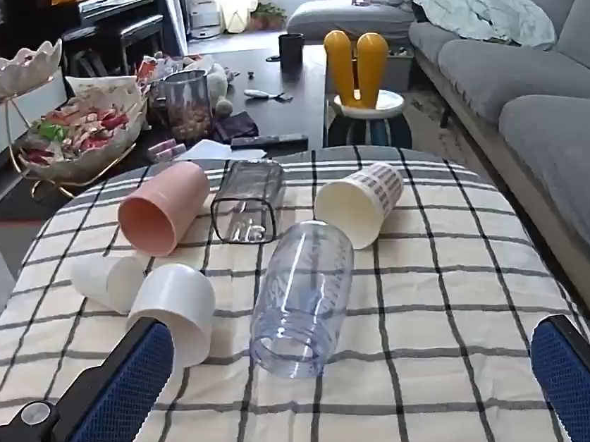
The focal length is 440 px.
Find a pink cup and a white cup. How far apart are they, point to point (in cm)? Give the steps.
Pink cup: at (155, 216), depth: about 42.6 cm
White cup: at (354, 203), depth: about 41.8 cm
Difference across the image: about 21.0 cm
Depth difference = 42.6 - 41.8 = 0.8 cm
Total distance = sqrt(difference across the image^2 + depth difference^2) = sqrt(21.0^2 + 0.8^2) = 21.0 cm
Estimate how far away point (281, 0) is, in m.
4.34
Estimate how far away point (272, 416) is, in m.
0.28
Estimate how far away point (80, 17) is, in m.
1.88
